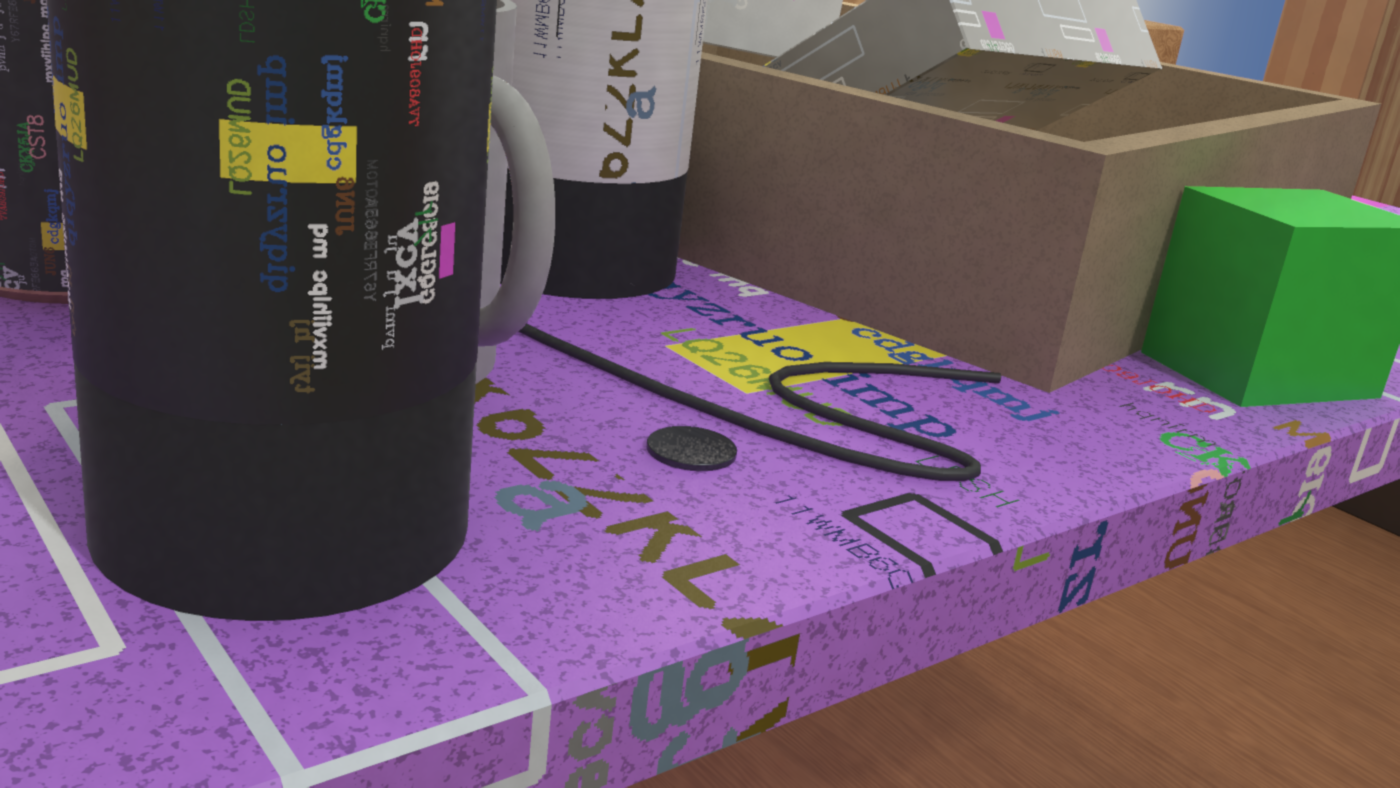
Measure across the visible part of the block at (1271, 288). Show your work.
True span ≈ 7.3 cm
Edge pixels: (1269, 404), (1274, 189)
Apparent span = √((1274 - 1269)² + (404 - 189)²) = 215 px
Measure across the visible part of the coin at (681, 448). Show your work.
True span ≈ 2.3 cm
Edge pixels: (646, 448), (736, 448)
Apparent span = 736 - 646 = 90 px
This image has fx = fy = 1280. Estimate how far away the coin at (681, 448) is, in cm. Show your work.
Distance = focal length · true span / apparent span = 1280 · 2.3 / 90 = 32.7 cm
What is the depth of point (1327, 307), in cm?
40.4
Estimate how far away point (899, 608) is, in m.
0.283
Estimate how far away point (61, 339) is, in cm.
34.6
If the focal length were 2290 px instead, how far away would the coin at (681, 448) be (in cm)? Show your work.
Distance = focal length · true span / apparent span = 2290 · 2.3 / 90 = 58.5 cm
